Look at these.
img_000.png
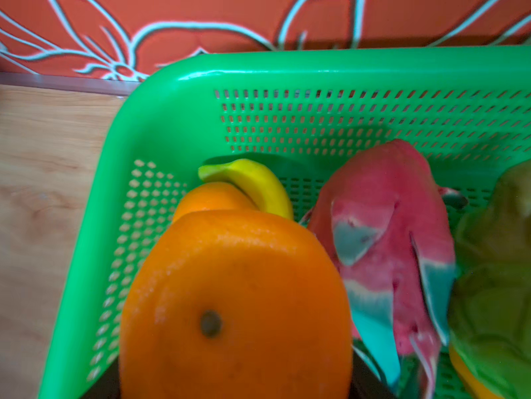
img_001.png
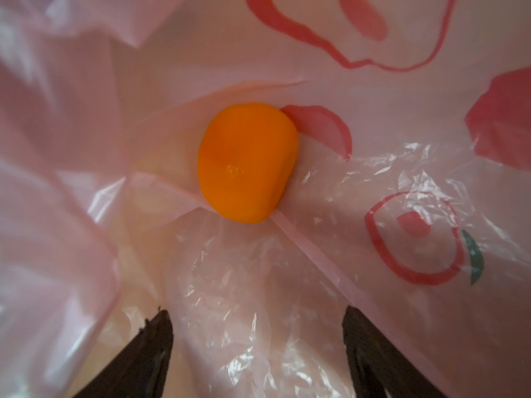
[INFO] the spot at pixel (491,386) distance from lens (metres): 0.108
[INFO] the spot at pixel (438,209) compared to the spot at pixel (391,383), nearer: spot at pixel (391,383)
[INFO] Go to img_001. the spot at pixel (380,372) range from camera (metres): 0.073
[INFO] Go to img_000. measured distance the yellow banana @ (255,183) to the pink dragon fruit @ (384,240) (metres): 0.102
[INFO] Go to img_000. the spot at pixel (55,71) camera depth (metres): 0.278
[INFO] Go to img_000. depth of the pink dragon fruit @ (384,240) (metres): 0.128
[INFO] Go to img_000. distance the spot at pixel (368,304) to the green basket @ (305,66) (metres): 0.137
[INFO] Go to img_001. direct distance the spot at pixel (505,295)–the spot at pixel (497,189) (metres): 0.050
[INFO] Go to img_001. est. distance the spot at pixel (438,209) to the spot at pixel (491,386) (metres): 0.080
